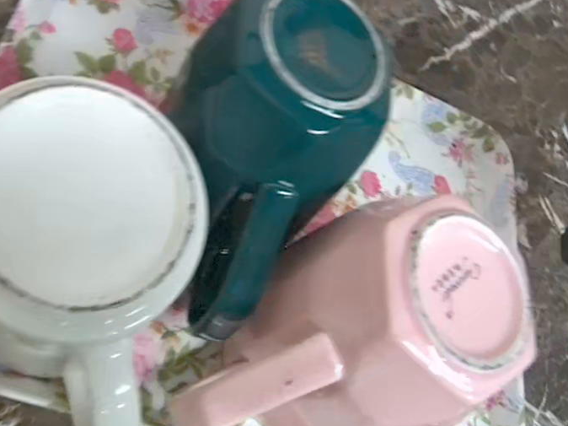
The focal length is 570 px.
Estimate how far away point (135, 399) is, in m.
0.174
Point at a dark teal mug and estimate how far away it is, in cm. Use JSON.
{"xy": [283, 88], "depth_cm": 17.8}
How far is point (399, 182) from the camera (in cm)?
33.4
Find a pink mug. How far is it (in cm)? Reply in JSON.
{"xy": [384, 334], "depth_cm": 16.7}
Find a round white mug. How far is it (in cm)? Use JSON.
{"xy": [70, 197], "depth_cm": 16.9}
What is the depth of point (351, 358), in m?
0.177
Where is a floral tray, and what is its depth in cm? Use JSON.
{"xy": [109, 18], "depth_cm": 29.6}
